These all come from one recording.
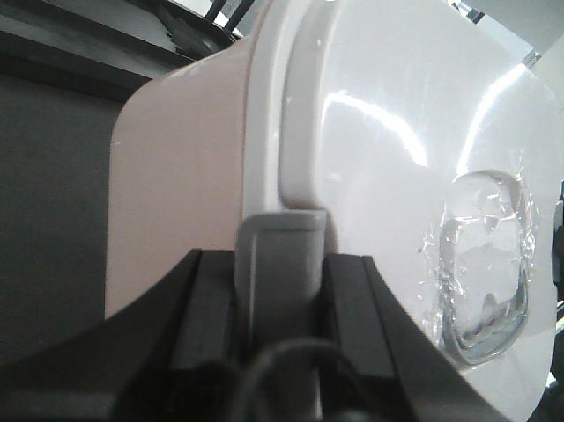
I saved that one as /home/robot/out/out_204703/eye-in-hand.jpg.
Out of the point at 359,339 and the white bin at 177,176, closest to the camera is the point at 359,339.
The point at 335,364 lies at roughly 8cm from the camera.
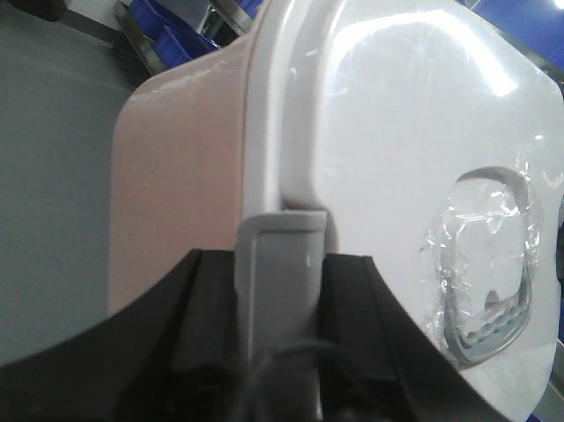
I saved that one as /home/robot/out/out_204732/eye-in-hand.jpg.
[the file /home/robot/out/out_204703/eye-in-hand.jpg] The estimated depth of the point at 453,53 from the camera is 17cm.
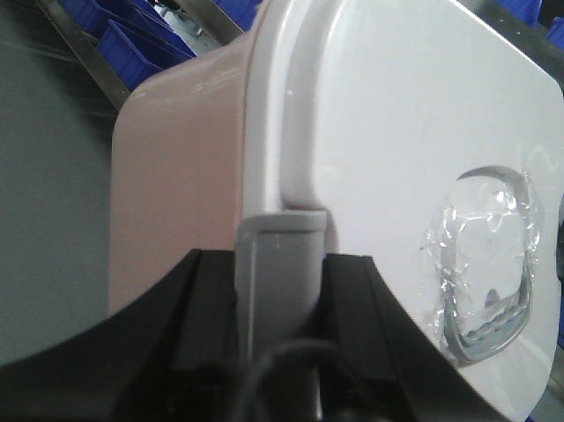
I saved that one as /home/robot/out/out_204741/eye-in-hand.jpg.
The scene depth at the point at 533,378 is 28cm.
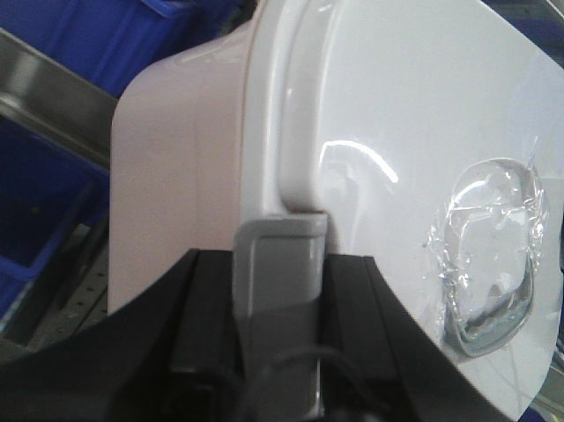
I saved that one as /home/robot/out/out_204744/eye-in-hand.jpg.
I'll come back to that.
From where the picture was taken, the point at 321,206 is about 12cm away.
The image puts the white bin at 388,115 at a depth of 15cm.
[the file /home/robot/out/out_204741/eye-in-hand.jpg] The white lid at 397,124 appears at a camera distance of 16cm.
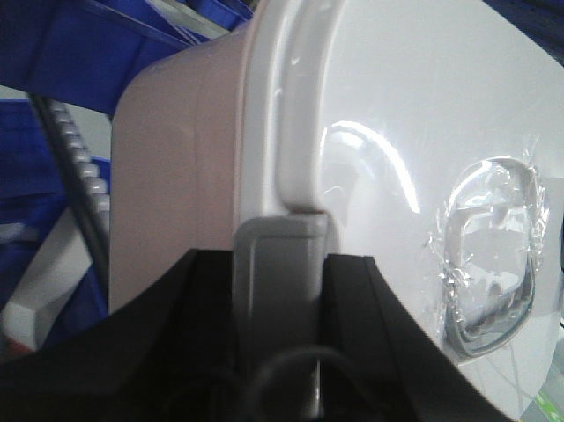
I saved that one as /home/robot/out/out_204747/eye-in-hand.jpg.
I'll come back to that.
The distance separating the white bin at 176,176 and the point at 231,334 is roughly 6cm.
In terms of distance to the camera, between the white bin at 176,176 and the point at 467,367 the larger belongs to the point at 467,367.
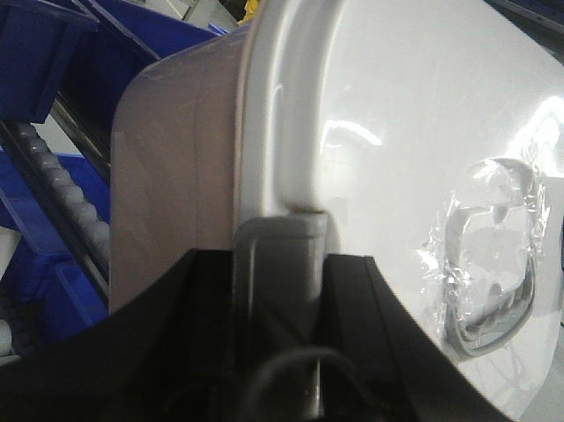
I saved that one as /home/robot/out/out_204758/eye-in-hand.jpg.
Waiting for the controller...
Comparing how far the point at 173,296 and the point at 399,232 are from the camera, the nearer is the point at 173,296.
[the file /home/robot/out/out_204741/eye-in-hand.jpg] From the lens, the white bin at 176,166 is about 18cm away.
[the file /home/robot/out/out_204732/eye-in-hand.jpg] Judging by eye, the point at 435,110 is 19cm from the camera.
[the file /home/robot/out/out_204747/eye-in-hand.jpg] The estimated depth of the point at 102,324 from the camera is 8cm.
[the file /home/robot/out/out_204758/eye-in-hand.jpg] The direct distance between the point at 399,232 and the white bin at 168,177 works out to 8cm.
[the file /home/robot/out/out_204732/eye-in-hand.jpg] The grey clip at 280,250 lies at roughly 10cm from the camera.
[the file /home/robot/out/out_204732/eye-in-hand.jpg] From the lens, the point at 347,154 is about 15cm away.
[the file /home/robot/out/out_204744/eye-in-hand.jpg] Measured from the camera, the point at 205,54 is 16cm away.
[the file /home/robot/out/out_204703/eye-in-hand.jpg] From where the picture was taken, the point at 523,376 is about 25cm away.
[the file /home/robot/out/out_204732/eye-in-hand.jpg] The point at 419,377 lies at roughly 7cm from the camera.
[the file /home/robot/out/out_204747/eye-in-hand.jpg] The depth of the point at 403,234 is 15cm.
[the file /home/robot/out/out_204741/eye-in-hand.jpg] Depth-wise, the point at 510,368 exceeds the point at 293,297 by 16cm.
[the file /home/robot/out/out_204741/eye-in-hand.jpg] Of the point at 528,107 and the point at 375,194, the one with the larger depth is the point at 528,107.
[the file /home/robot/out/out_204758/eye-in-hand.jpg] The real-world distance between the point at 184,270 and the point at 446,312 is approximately 13cm.
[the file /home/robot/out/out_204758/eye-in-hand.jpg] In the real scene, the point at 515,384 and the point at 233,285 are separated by 24cm, point to point.
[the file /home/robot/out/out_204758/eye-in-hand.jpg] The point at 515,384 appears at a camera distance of 26cm.
